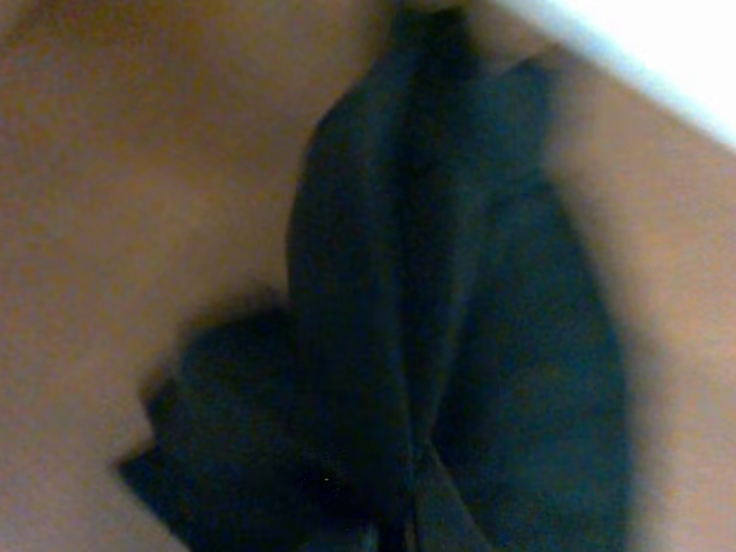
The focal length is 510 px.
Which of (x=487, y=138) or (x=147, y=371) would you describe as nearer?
(x=147, y=371)

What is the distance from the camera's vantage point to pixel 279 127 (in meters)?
0.311

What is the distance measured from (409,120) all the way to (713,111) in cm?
19.9

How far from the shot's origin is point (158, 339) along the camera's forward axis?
281mm

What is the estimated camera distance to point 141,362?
27.8 cm

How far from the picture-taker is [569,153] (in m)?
0.322

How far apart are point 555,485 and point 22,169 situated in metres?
0.350

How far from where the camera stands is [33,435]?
0.876 feet

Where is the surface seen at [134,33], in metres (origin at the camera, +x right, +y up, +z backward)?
(-0.143, 0.150, -0.318)

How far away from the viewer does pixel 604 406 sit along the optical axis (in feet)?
0.950

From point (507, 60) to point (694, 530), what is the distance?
311 mm

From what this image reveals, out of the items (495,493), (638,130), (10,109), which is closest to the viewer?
(495,493)

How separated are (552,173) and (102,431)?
0.983 feet

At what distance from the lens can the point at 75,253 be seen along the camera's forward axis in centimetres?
28.7

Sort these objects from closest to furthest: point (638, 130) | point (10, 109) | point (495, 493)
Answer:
point (495, 493) < point (10, 109) < point (638, 130)

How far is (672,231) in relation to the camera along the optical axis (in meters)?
0.317

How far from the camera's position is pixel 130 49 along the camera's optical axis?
0.316 m

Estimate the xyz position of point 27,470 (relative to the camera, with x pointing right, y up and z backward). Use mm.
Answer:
(-172, -98, -264)

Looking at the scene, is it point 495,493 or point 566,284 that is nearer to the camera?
point 495,493

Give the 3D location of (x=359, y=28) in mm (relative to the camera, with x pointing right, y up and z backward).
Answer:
(-5, 161, -329)

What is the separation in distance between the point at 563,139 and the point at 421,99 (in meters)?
0.097

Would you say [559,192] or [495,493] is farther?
[559,192]
